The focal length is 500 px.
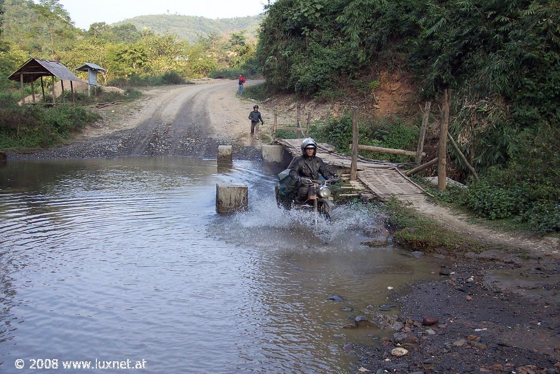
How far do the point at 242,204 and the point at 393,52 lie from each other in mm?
15532

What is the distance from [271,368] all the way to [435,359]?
5.32ft

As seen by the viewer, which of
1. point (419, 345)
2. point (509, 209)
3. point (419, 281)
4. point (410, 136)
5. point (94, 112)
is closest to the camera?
point (419, 345)

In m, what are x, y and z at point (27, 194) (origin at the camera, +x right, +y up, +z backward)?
(-6.78, -0.19, -13.47)

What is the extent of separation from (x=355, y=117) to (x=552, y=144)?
4.53m

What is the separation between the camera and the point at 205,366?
16.9ft

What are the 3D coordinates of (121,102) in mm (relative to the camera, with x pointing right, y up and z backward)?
(-10087, 5394, -31887)

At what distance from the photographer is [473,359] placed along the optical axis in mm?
4825

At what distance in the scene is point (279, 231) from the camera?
1022 cm

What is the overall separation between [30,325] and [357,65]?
22.3m

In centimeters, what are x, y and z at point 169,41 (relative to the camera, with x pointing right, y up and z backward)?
(-1366, 1803, -6218)

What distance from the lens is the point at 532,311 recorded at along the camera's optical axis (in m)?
5.79

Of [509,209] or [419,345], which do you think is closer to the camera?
[419,345]

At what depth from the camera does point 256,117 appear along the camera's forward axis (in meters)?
23.4

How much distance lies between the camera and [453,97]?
52.8 ft

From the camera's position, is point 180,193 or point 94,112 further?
point 94,112

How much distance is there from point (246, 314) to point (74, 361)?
2.07 metres

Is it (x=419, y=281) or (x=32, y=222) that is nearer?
(x=419, y=281)

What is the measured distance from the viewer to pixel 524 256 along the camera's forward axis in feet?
25.2

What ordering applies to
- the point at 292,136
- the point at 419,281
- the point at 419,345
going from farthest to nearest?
the point at 292,136, the point at 419,281, the point at 419,345

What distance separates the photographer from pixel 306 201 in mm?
9984

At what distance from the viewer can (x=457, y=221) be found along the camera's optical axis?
970 centimetres

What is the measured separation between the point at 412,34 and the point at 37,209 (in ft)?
59.7
